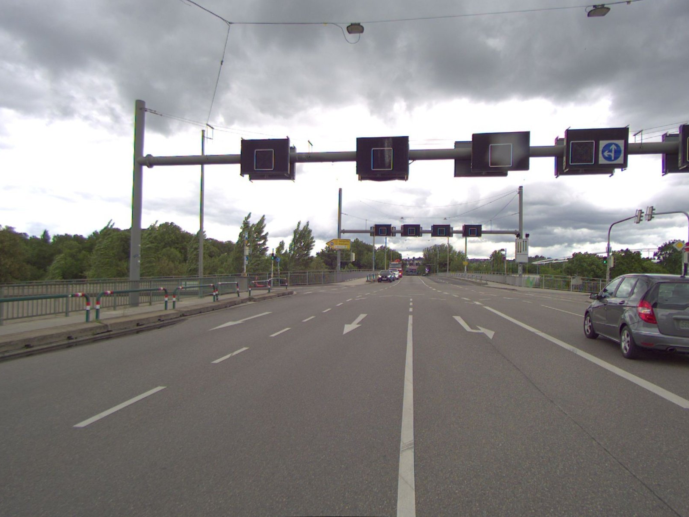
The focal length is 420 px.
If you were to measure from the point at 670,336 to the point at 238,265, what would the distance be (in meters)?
44.9

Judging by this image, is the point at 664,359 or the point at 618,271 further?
the point at 618,271

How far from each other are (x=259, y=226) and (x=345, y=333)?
34752mm

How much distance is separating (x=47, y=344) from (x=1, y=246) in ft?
168

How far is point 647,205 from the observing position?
3192 centimetres

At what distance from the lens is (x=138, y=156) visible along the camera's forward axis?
1648 cm

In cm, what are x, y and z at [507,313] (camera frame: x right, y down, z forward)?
(594, 191, 1552)

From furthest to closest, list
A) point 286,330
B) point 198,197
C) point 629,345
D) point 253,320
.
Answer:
point 198,197 → point 253,320 → point 286,330 → point 629,345

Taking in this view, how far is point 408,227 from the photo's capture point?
152 ft

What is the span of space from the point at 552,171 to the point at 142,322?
45.4ft

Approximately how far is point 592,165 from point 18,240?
2251 inches

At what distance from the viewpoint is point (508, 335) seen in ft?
33.0

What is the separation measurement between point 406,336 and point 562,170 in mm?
8889

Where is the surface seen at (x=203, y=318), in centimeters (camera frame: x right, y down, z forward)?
(-440, 180, 1318)

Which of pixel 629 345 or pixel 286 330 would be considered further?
pixel 286 330

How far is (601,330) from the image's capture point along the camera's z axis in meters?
9.53

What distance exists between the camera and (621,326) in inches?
321

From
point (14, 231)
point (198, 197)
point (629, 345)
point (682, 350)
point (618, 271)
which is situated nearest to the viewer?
point (682, 350)

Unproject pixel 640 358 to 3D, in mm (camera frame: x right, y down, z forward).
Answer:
(5264, 1714, 7616)

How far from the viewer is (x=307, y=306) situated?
17.3 m

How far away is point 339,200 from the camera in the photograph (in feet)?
158

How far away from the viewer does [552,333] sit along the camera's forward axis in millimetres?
10686
